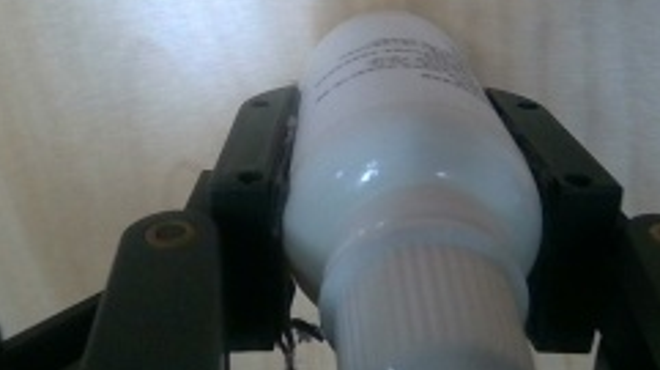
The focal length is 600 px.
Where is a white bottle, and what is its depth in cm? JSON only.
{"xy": [412, 212], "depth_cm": 6.6}
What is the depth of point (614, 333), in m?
0.071
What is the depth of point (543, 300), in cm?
7.9
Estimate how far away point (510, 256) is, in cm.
6.6
